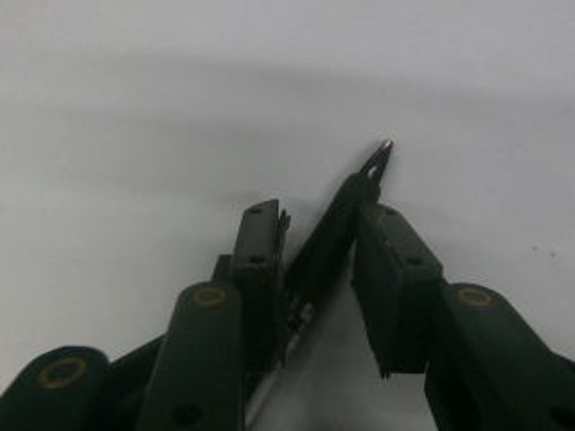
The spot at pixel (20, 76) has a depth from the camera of 12 cm.
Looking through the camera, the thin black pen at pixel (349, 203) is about 9 cm away.
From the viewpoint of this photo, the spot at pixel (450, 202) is 12 cm away.
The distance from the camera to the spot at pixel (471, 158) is 12 cm.
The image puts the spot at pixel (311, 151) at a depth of 12 cm.
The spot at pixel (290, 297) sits 9 cm from the camera.
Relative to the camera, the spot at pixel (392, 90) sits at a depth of 13 cm.
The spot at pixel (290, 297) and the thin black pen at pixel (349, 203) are 3 cm apart.
